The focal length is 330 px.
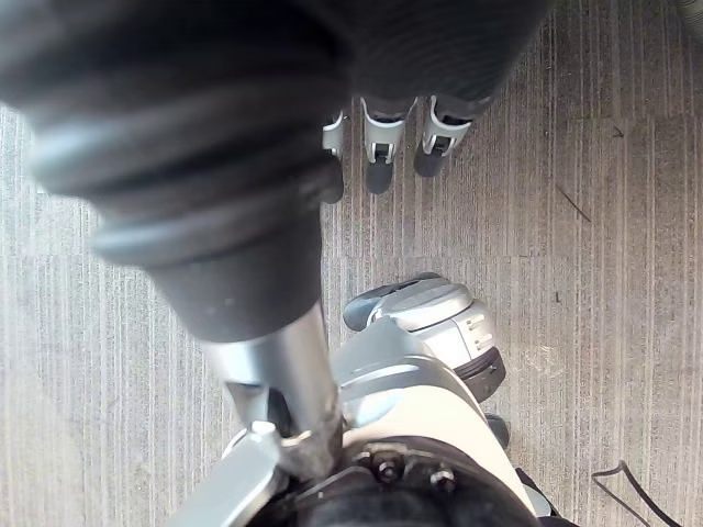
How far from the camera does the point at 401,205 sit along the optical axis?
22.77 inches

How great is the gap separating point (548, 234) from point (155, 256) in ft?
2.03

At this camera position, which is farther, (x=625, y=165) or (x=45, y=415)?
(x=45, y=415)

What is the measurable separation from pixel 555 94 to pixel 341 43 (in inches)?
25.62

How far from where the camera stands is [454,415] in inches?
4.16

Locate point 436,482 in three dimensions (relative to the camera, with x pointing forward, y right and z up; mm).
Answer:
(82, 23, -51)

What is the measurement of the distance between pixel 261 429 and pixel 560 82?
2.286 ft

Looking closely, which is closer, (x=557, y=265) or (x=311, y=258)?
(x=311, y=258)

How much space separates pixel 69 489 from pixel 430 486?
0.93m

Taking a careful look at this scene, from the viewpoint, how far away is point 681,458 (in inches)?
20.32

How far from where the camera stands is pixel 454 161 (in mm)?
566

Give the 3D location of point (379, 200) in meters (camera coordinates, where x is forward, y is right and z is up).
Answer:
(0.584, 0.066, 0.135)

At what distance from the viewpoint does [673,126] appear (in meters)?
0.52

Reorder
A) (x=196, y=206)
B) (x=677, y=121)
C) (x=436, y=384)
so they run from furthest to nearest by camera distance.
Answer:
1. (x=677, y=121)
2. (x=436, y=384)
3. (x=196, y=206)

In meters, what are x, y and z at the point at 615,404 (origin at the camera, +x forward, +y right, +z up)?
(0.532, 0.439, -0.205)

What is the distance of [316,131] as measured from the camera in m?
0.06

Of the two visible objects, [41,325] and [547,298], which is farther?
[41,325]

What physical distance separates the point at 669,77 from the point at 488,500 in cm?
75.9

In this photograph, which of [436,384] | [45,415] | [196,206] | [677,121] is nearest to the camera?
[196,206]

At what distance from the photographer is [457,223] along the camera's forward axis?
1.854 ft

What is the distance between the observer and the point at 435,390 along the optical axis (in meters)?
0.12

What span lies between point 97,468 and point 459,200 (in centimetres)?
87.6

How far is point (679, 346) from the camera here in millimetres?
519
